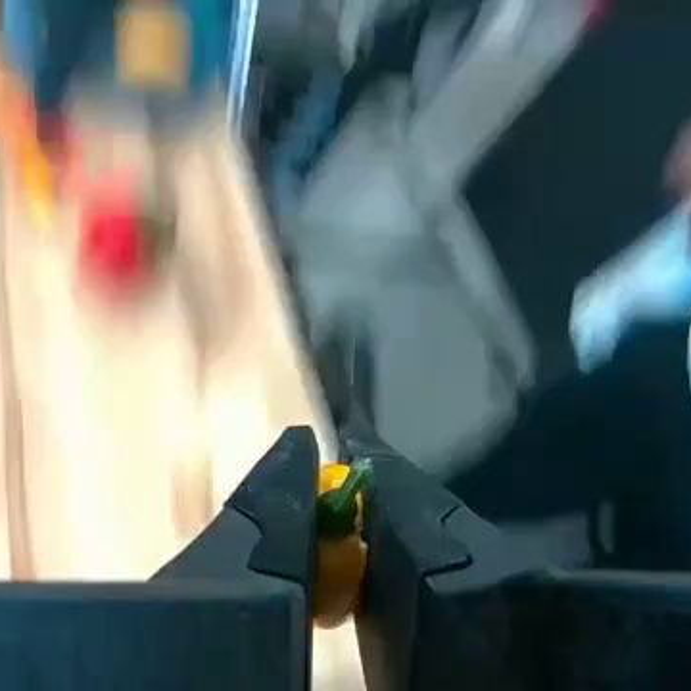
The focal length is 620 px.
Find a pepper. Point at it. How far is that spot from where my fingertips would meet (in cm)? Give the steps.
Where the fingertips would meet: at (328, 459), depth ≈ 11.0 cm
Pepper: at (340, 478), depth ≈ 8.7 cm
Ahead = object depth - fingertip depth = 8.7 - 11.0 = -2.3 cm
Right of the fingertips ≈ 0.0 cm
Down from the fingertips ≈ -0.1 cm
Straight-line distance = √(ahead² + right² + down²) = √((-2.3)² + 0.0² + (-0.1)²) = 2.3 cm
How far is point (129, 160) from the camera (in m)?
0.532
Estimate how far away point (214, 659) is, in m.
0.036
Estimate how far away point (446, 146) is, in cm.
283.7
